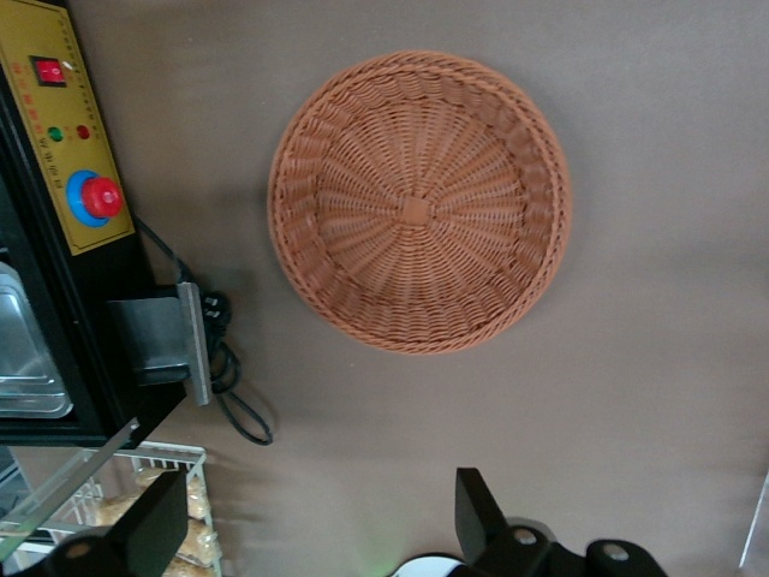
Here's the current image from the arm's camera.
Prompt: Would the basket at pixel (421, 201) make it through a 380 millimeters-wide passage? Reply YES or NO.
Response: YES

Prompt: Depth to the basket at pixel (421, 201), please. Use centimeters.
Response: 49.1 centimeters

